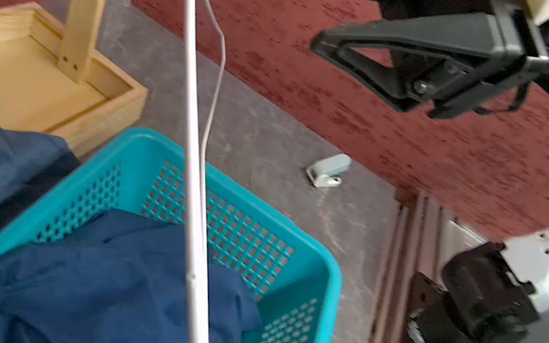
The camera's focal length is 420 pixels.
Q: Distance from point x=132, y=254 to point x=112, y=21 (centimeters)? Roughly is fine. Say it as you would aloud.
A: Fifty-six centimetres.
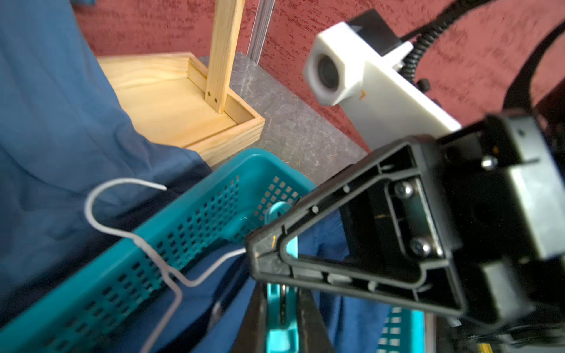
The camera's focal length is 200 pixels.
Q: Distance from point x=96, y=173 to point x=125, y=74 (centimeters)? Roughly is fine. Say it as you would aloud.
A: Twenty-four centimetres.
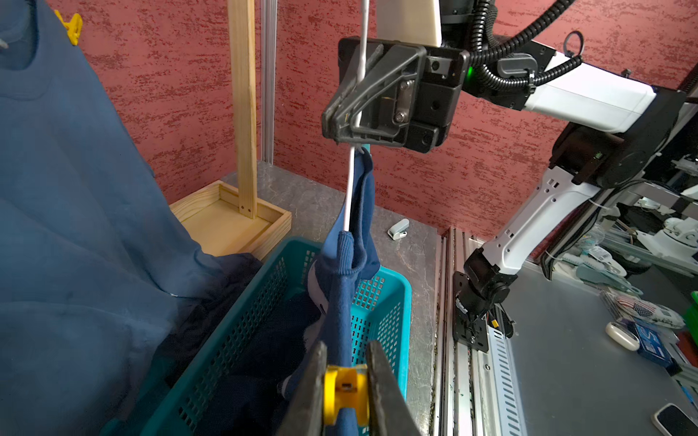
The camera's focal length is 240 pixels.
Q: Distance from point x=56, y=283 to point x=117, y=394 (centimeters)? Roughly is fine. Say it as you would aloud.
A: Thirteen centimetres.
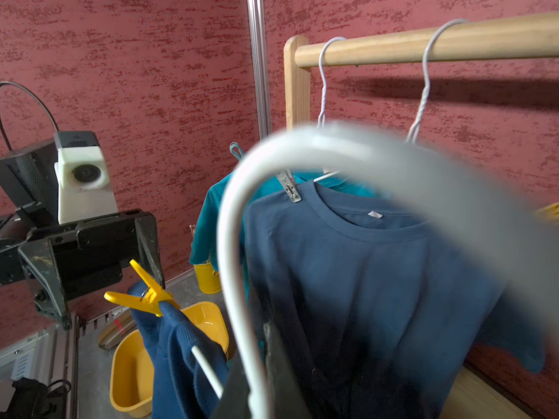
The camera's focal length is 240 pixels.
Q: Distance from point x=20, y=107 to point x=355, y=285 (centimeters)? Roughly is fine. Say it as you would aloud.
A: Seventy-two centimetres.
